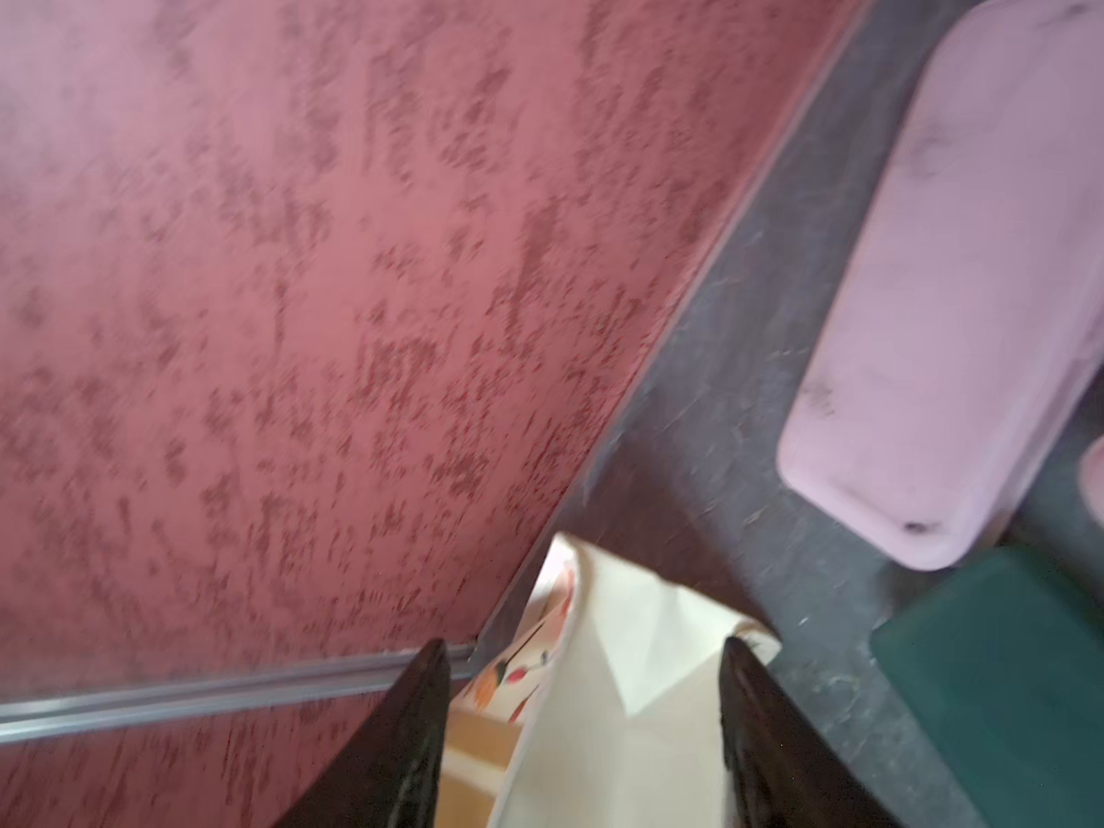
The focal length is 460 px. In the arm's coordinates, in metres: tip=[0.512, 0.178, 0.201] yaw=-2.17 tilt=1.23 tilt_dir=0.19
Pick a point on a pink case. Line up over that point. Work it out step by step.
Pink case: pixel (997, 287)
Spot straight below the gripper: (991, 618)
Offset right in the picture: about 0.020 m
Offset up in the picture: about 0.112 m
Picture right, in the arm's axes = (cos(yaw), sin(yaw)) = (cos(-2.17), sin(-2.17)) = (-0.564, -0.826)
Picture up, in the arm's axes = (-sin(yaw), cos(yaw)) = (0.826, -0.564)
Move = offset right * picture right + offset up * picture up = 0.020 * (-0.564, -0.826) + 0.112 * (0.826, -0.564) = (0.081, -0.080) m
Goal = tip + move = (0.512, 0.178) + (0.081, -0.080) = (0.593, 0.098) m
Length of the move = sqrt(0.081^2 + (-0.080)^2) = 0.114 m
Already lined up (within 0.02 m)? 0.114 >= 0.02, so no
